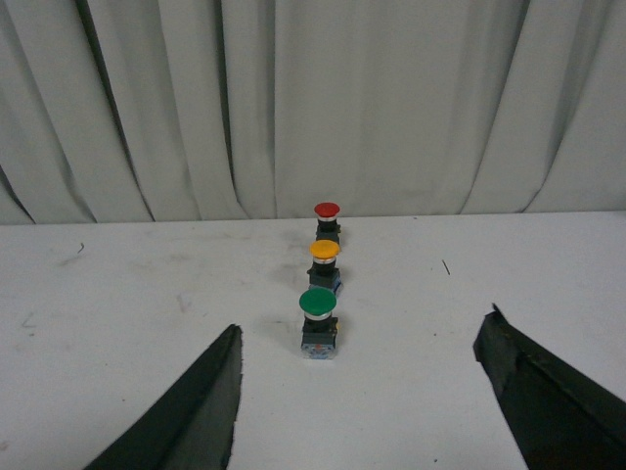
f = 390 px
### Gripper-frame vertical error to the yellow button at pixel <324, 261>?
19.5 cm down.

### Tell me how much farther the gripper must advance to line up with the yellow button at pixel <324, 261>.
Approx. 32.7 cm.

